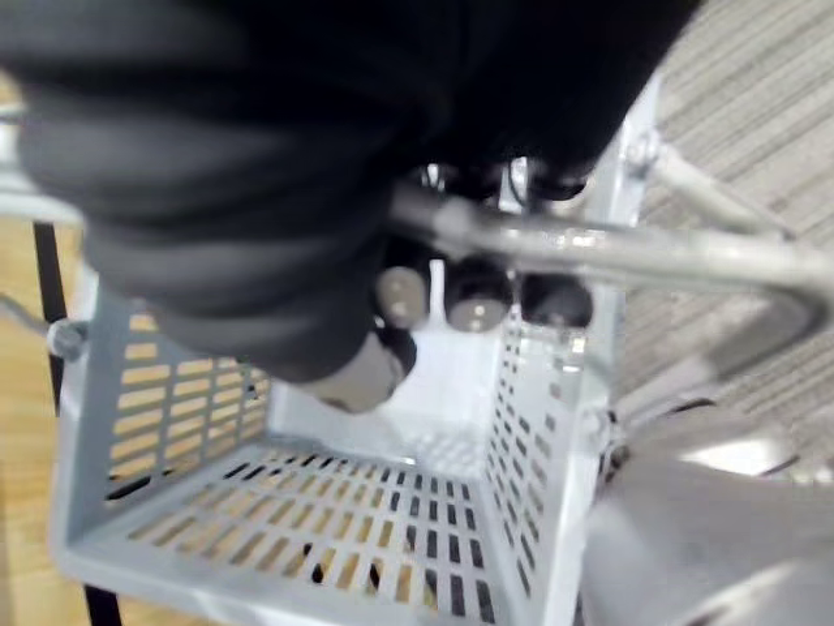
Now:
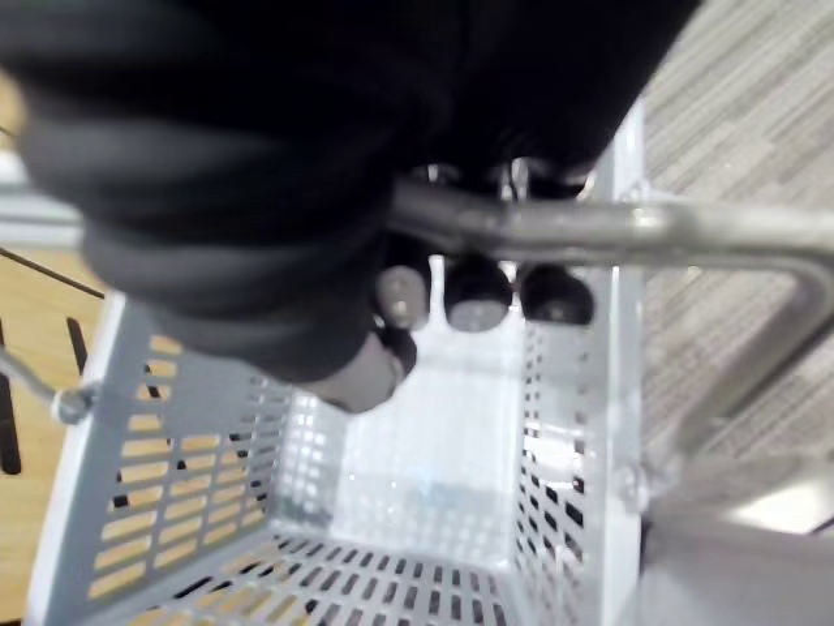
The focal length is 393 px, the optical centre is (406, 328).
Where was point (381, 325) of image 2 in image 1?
on the gripper
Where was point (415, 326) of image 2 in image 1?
on the gripper
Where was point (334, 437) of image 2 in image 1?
hidden
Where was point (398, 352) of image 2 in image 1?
on the gripper
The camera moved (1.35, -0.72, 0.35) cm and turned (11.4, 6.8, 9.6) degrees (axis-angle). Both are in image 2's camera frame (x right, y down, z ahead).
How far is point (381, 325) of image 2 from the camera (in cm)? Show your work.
In image 1: it moves with the camera, so can't triangulate
Depth by eye ~ 10.0 cm
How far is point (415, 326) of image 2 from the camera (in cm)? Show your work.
In image 1: it moves with the camera, so can't triangulate
Depth by eye ~ 9.9 cm
